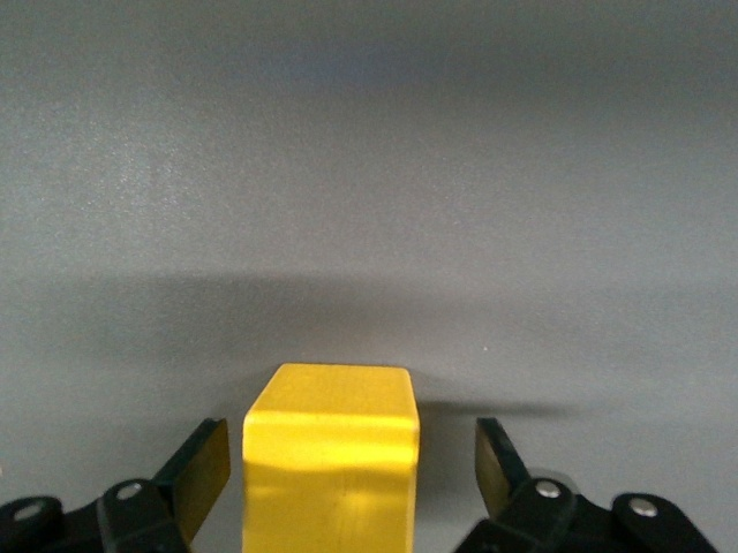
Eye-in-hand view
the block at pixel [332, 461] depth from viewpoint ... 121 mm.
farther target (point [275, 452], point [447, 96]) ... Point [447, 96].
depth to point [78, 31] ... 161 mm.
